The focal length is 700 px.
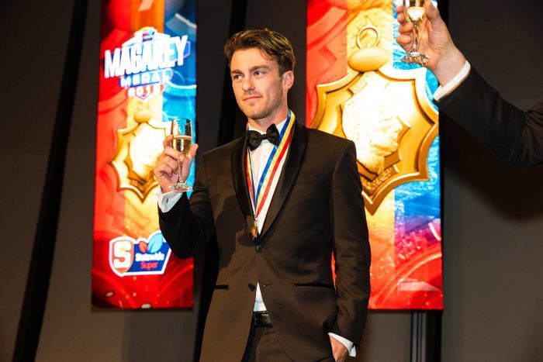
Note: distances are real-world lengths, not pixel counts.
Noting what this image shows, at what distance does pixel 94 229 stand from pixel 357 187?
2586mm

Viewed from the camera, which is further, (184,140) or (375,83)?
(375,83)

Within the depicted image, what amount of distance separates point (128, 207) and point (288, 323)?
241cm

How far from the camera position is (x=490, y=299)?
3.59 meters

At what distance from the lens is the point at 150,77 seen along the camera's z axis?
4.49m

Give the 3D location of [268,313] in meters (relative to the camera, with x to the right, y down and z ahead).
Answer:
(-0.01, 0.44, 2.32)

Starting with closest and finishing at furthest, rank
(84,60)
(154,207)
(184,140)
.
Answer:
1. (184,140)
2. (154,207)
3. (84,60)

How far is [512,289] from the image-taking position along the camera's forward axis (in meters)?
3.54

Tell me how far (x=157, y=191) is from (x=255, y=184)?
0.36 metres

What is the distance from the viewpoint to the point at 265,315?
234 cm

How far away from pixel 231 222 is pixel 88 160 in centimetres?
278

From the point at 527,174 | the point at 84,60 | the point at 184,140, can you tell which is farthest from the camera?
the point at 84,60

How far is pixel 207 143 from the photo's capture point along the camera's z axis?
441cm

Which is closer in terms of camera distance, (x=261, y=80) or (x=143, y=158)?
(x=261, y=80)

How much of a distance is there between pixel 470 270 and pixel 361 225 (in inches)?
57.2

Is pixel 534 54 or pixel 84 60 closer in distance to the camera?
pixel 534 54

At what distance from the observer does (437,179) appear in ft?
11.7

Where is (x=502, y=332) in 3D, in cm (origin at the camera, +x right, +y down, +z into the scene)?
(117, 77, 353)

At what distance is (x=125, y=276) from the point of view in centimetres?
443

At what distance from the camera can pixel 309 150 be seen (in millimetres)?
2568

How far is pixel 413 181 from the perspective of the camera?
3.60 metres

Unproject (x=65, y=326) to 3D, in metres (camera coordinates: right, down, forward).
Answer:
(-1.44, 1.02, 4.87)

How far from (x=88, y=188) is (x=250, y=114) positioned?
2699 mm
